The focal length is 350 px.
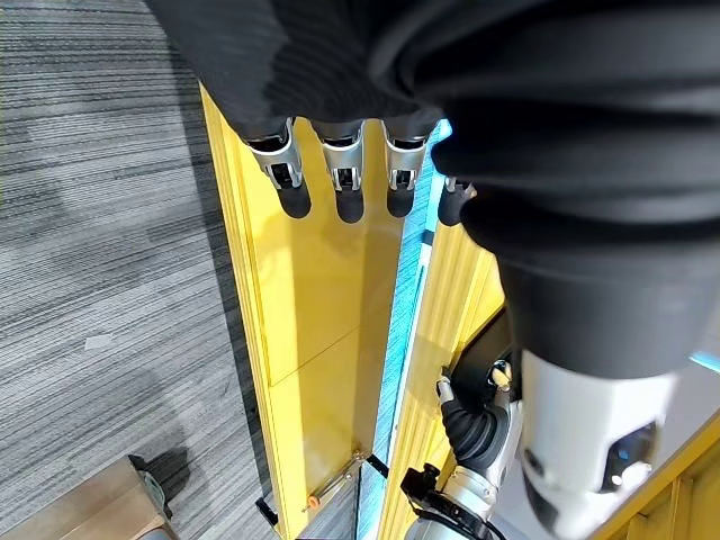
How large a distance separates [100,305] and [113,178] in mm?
209

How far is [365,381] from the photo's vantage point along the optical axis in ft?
3.470

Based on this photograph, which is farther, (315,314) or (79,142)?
(315,314)

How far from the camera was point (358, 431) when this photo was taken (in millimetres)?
1175

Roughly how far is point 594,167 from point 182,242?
0.698m

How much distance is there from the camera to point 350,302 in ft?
2.651

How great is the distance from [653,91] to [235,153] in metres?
0.484

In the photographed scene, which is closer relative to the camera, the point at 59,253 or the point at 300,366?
the point at 59,253

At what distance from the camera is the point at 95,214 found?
0.520 m

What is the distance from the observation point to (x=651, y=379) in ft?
0.201

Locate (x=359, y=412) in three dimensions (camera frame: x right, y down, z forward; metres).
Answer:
(-0.032, 0.380, 1.119)

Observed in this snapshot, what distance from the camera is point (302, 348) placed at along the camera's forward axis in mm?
741

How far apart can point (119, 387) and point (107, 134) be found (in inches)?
17.68

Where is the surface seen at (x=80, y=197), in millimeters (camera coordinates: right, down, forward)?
(-403, -131, 497)

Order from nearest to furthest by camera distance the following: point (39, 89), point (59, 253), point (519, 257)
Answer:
point (519, 257)
point (39, 89)
point (59, 253)

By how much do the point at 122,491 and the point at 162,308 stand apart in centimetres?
36.6

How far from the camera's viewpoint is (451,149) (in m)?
0.064

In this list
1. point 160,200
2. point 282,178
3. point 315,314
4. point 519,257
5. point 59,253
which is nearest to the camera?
point 519,257

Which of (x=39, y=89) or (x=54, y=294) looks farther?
(x=54, y=294)

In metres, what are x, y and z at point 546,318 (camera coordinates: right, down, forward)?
(0.031, 0.005, 0.063)

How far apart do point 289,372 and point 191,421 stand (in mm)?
297

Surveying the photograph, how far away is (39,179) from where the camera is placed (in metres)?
0.456

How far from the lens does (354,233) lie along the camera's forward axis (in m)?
0.713
